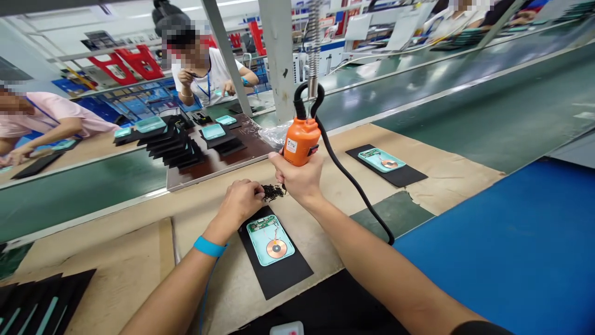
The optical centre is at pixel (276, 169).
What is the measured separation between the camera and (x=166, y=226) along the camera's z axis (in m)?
0.370

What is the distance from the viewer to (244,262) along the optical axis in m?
0.286

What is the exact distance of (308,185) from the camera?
9.07 inches

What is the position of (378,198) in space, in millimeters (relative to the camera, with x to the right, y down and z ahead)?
(247, 93, 354)

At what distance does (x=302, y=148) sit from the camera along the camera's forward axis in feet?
0.625

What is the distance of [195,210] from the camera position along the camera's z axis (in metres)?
0.397

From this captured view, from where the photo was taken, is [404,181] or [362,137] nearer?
[404,181]

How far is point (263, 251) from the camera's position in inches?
11.44

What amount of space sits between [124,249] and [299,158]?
19.52 inches

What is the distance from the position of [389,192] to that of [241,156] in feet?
1.513

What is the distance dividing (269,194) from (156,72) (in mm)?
3952

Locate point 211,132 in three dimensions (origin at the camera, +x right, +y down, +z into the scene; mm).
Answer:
(-236, -183, 538)

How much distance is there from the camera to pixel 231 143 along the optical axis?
0.514 metres

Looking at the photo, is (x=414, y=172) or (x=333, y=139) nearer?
(x=414, y=172)

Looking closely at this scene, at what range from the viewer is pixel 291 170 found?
21.7 cm

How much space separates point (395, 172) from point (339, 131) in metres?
0.291

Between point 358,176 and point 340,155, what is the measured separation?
0.375 ft

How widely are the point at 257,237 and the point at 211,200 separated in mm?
192

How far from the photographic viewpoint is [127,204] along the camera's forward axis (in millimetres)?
459

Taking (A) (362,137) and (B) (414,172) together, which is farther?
(A) (362,137)

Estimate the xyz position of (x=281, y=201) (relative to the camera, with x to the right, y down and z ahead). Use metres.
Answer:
(0.015, 0.108, 0.376)
